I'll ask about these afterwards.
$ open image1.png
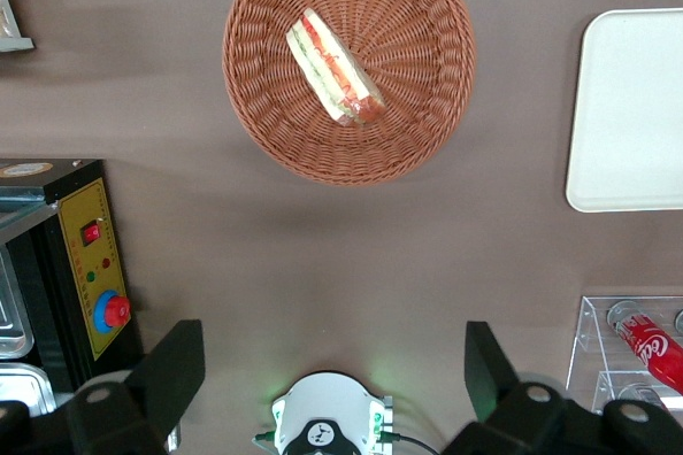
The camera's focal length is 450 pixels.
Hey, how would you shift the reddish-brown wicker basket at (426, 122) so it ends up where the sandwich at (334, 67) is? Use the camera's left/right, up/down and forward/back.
Left by 10.9 centimetres, up by 4.7 centimetres, back by 8.7 centimetres

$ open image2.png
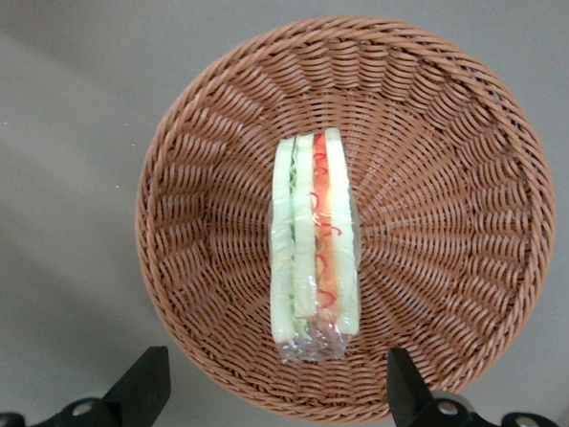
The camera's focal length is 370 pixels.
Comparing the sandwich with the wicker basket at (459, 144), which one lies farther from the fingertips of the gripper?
The wicker basket

